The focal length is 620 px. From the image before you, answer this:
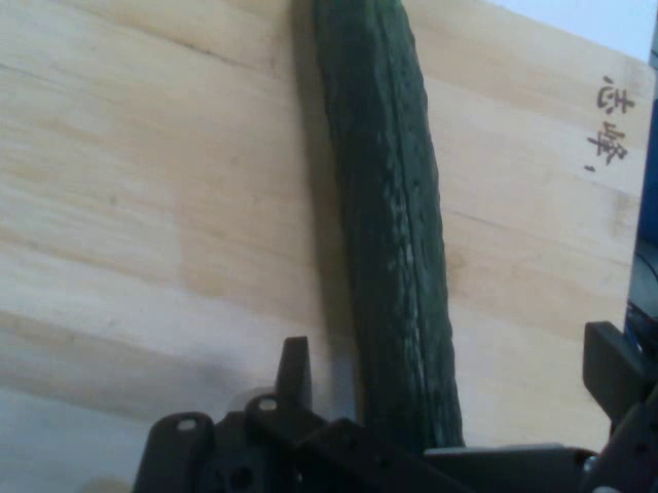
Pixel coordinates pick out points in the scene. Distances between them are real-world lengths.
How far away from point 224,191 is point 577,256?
158mm

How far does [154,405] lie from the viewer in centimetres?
22.9

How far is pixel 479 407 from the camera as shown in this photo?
0.258m

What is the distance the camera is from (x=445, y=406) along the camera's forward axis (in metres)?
0.215

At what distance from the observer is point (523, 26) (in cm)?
29.4

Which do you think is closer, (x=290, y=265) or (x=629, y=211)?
(x=290, y=265)

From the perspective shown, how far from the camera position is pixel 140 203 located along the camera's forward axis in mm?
240

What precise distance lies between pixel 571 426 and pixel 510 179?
0.110 meters

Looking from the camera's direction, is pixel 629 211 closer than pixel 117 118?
No

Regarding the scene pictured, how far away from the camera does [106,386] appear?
22.6 centimetres

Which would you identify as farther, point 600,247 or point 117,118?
point 600,247

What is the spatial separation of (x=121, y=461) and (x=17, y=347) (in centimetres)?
5.5

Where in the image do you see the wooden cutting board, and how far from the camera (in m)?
[154, 205], 0.241 m

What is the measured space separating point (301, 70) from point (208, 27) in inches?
1.64

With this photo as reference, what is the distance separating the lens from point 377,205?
22.3 centimetres

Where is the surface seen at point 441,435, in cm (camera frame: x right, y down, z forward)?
(3.8, 6.4, 21.1)

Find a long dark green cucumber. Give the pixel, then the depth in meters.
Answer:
(386, 205), 0.222 meters

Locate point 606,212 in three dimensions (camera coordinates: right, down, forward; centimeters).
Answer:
(12.7, -1.5, 28.7)

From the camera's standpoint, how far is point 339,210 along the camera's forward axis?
25.8 cm
